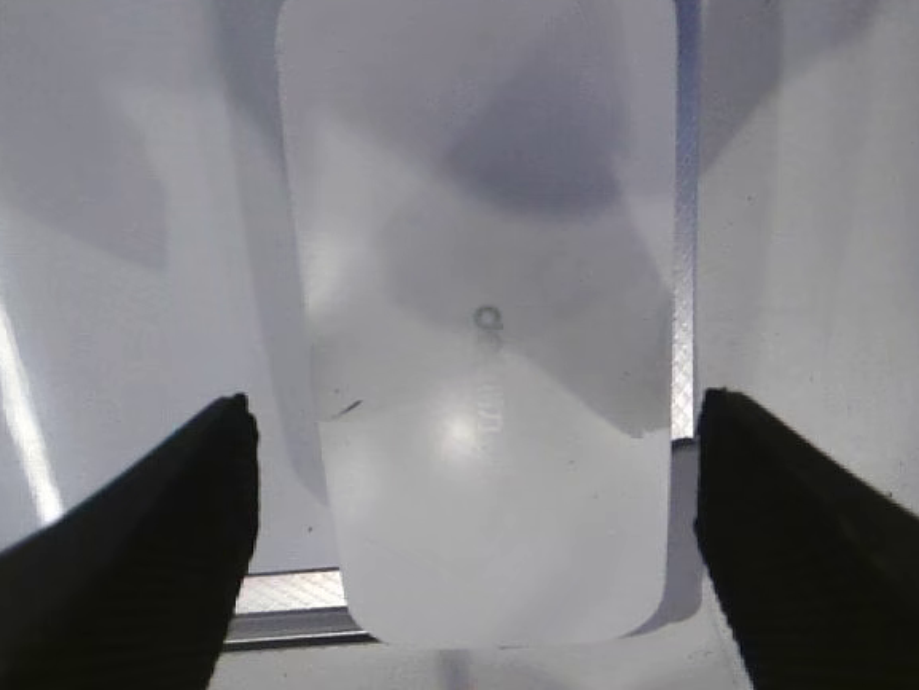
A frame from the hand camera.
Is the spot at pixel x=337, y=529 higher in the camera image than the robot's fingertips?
No.
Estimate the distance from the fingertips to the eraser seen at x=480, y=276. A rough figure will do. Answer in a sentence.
Measured from the fingertips, the eraser seen at x=480, y=276 is 1 inch away.
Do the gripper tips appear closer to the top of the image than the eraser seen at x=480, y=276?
No.
